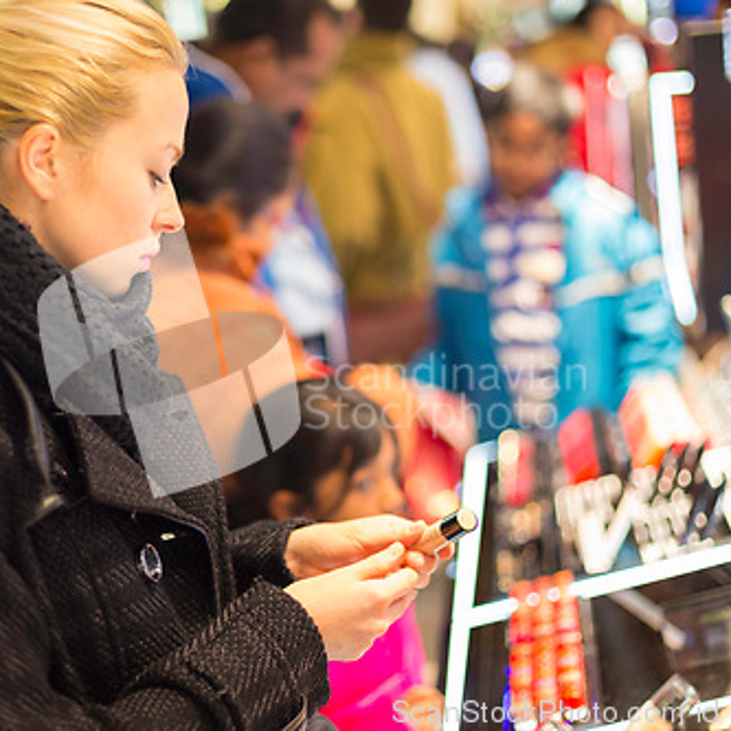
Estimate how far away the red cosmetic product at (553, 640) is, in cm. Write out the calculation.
Endpoints: (537, 577), (549, 722)
Physical span ≈ 19.9 cm
Span in pixels = sqrt((549 - 537)^2 + (722 - 577)^2) = 145 px
Focal length ≈ 1120 px
Depth = focal length * physical span / span in pixels = 1120 * 19.9 / 145 = 153.7 cm
